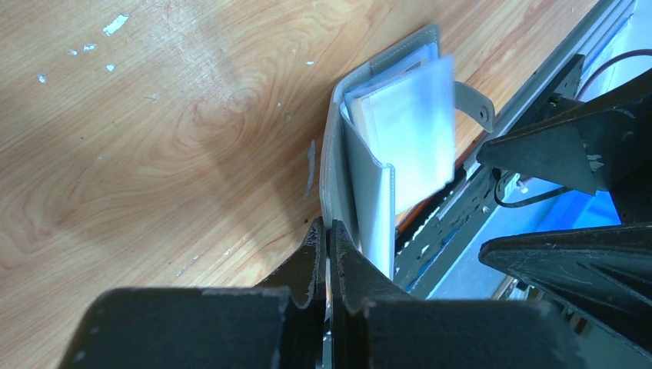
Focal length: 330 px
Fingertips: closer than 0.6 in to the card holder at pixel <354, 173>? Answer: no
